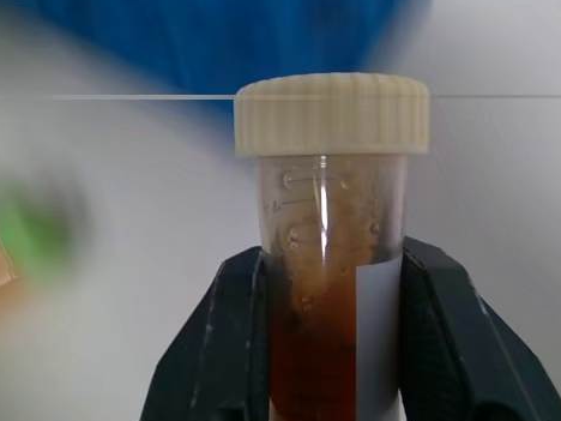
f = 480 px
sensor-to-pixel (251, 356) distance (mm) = 62
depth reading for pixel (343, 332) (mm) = 76
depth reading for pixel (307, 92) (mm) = 73
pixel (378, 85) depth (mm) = 73
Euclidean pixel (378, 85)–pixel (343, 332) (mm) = 39
